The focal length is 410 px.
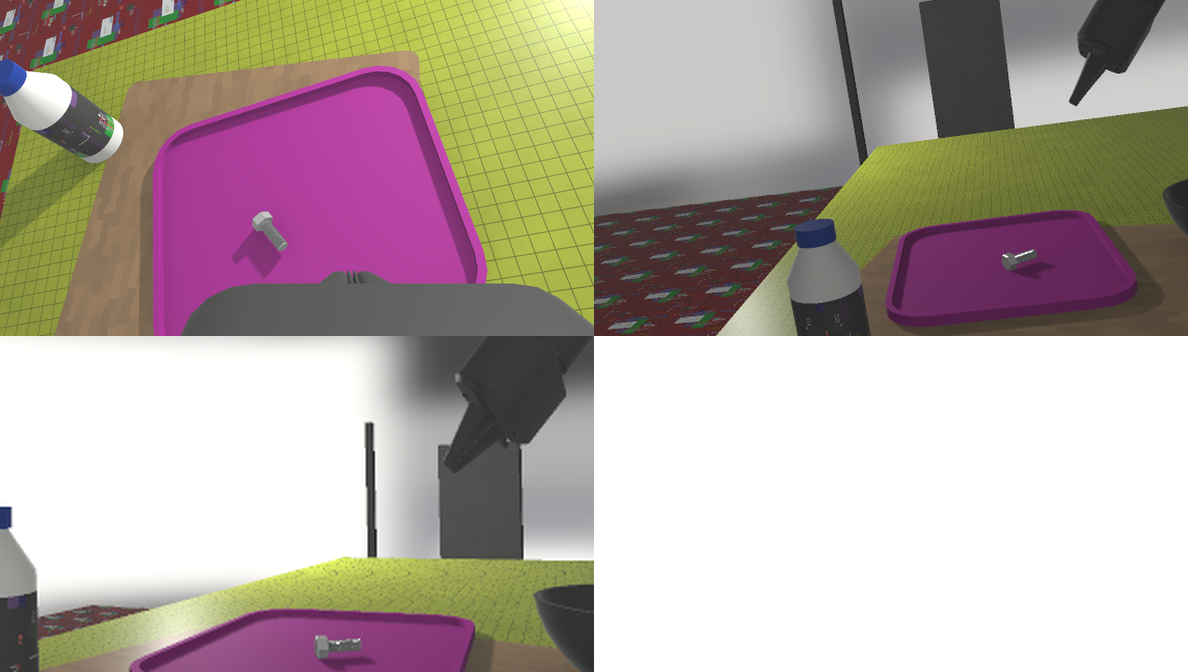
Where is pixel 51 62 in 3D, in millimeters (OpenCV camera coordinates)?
(-1252, -541, 2088)

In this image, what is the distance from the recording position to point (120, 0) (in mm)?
2131

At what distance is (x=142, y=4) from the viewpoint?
2.06m

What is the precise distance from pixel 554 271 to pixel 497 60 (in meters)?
0.18

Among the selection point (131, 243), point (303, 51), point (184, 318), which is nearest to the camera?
point (184, 318)

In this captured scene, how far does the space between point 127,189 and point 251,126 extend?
0.15 metres

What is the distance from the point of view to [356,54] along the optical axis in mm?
405

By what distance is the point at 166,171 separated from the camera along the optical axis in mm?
411

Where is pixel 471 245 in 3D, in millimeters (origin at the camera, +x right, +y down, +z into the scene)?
(126, 55, 294)

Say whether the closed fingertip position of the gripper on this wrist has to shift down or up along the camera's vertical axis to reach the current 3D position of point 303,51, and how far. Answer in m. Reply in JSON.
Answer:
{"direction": "up", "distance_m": 0.169}

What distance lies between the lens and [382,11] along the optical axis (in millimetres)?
418

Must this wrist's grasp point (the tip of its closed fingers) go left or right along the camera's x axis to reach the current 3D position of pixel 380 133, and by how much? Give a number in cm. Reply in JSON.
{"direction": "right", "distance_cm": 5.1}

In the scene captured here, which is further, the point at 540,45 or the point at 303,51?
the point at 303,51

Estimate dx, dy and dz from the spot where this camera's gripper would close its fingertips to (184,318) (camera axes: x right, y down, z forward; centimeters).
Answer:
(-11.7, 7.9, 17.2)

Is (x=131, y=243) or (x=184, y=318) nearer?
(x=184, y=318)

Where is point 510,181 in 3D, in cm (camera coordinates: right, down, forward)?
(16.4, 1.0, 31.4)

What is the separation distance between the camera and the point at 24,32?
2.27m

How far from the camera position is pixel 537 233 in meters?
0.29

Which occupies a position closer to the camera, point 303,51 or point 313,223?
point 313,223

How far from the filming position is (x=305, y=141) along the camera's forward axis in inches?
14.89

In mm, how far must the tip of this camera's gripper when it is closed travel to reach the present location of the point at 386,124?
217

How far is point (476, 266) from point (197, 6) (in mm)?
1935

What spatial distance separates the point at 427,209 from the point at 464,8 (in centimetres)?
20.7

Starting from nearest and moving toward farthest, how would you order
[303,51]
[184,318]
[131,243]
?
[184,318] < [131,243] < [303,51]

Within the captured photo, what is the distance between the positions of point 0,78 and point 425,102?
0.36 meters

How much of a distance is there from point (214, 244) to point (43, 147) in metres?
0.27

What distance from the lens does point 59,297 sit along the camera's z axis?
0.39 meters
